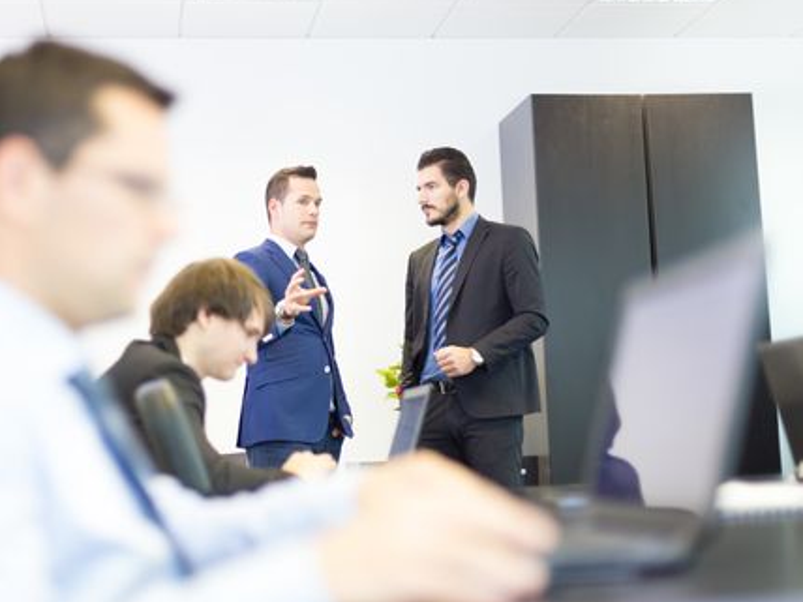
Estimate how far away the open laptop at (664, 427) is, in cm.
107.8
